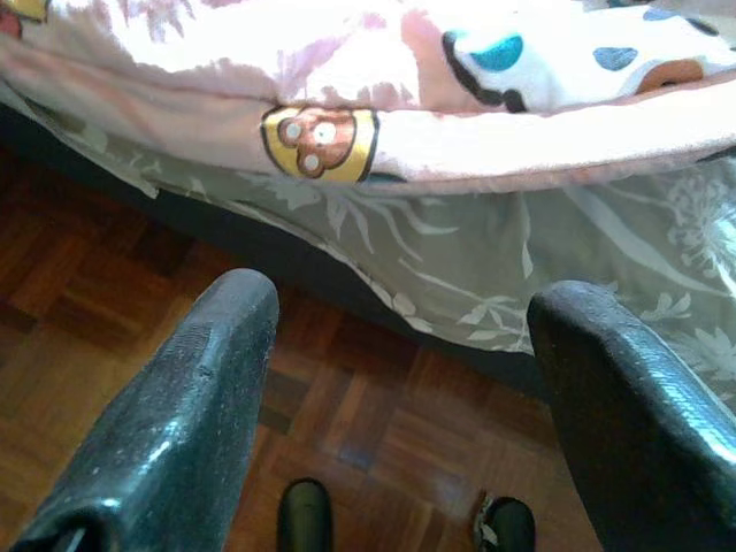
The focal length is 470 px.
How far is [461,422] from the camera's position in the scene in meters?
0.697

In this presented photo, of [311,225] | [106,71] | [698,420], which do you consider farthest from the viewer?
[311,225]

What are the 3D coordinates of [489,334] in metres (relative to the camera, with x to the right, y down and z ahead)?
(0.098, 0.048, 0.384)

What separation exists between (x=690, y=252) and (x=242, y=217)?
14.65 inches

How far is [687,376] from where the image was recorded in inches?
2.51

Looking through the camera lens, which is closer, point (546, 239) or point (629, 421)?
point (629, 421)

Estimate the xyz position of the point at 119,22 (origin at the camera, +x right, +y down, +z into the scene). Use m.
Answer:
(-0.157, -0.159, 0.285)

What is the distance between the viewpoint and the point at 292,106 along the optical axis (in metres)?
0.262

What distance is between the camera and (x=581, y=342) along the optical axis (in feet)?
0.258

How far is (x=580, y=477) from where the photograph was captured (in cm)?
8.3

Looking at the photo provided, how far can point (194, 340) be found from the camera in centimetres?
6.8

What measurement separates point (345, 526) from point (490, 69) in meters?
0.618

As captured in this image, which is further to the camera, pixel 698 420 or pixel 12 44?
pixel 12 44

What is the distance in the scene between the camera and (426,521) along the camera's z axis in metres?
0.654

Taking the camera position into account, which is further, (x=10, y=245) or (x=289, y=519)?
(x=10, y=245)

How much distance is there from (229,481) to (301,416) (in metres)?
0.635

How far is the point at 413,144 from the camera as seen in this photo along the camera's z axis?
9.60 inches

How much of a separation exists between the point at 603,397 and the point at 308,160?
219mm

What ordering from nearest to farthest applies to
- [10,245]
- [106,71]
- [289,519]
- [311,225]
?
[106,71]
[311,225]
[289,519]
[10,245]

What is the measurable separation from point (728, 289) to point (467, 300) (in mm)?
170

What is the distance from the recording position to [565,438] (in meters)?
0.088

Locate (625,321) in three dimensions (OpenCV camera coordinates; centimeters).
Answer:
(4.2, 0.7, 7.6)

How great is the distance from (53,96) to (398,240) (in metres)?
0.273
